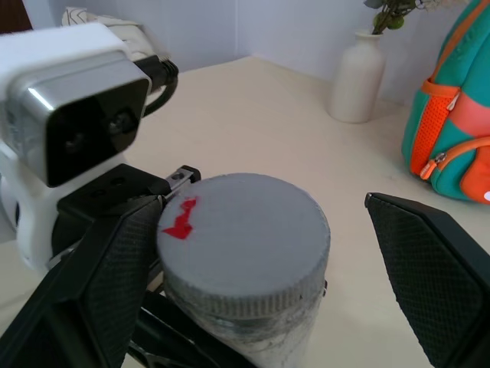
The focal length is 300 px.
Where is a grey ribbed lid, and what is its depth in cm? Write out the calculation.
Position in the image: (253, 257)
Edge pixels: (158, 246), (329, 246)
Size in the image = 329 - 158 = 171 px
Physical size ≈ 4.4 cm
Depth = focal length · physical size / size in the image = 300 · 4.4 / 171 = 7.7 cm
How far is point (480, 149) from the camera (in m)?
0.32
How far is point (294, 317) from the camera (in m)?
0.08
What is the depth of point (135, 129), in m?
0.13
